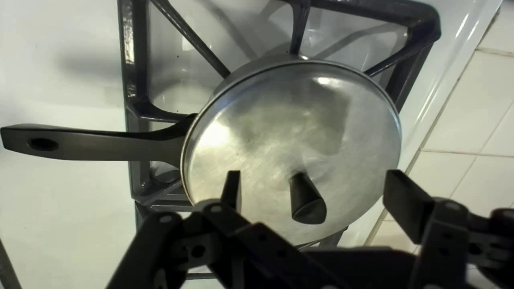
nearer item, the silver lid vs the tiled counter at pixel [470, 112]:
the silver lid
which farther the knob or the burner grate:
the burner grate
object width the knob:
2.1 cm
